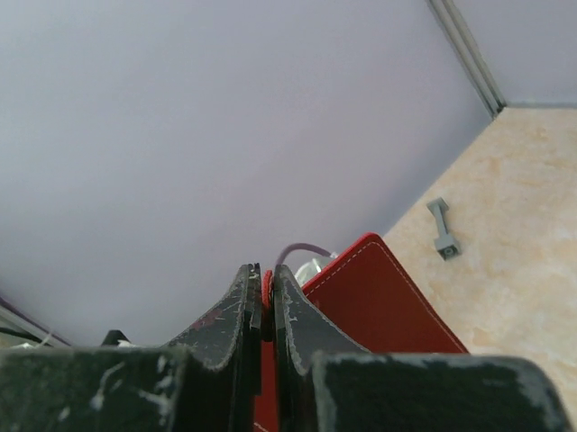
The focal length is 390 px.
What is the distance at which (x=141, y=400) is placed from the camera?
0.099 feet

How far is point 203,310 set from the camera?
818 millimetres

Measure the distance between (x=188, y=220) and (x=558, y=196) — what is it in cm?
64.3

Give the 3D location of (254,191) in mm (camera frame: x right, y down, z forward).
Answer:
(-69, -50, 789)

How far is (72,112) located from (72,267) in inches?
10.99

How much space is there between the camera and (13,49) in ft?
1.931

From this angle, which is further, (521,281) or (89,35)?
(89,35)

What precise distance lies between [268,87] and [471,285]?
50.0cm

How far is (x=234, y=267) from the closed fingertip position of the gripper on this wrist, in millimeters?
682

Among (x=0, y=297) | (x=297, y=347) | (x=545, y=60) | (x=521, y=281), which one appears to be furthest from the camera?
(x=545, y=60)

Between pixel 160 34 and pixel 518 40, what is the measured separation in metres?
0.667

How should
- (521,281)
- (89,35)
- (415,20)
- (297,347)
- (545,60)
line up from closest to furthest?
(297,347) → (521,281) → (89,35) → (545,60) → (415,20)

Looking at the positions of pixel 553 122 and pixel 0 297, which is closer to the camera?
pixel 0 297

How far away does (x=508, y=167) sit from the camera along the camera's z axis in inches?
29.48

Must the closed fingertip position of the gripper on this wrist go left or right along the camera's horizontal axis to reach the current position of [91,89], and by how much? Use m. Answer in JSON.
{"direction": "left", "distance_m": 0.322}

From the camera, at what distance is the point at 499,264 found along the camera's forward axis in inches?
24.42

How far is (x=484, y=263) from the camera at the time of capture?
0.640 metres

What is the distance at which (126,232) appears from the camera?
0.723 m

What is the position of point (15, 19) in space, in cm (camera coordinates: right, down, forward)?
(-41.8, -30.1, 58.0)

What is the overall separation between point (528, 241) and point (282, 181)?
44.5 cm

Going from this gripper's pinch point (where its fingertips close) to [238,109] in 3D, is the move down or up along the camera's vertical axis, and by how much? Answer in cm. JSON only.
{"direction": "up", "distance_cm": 22.3}

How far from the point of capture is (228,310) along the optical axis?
9.5cm

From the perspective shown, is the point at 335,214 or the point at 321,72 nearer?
the point at 321,72

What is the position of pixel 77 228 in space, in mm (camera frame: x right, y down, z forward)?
(-382, 22, 690)

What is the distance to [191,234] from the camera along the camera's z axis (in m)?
0.767

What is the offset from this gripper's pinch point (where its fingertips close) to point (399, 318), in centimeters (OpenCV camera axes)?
(5.5, 2.2, 1.8)

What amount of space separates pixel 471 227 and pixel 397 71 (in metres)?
0.361
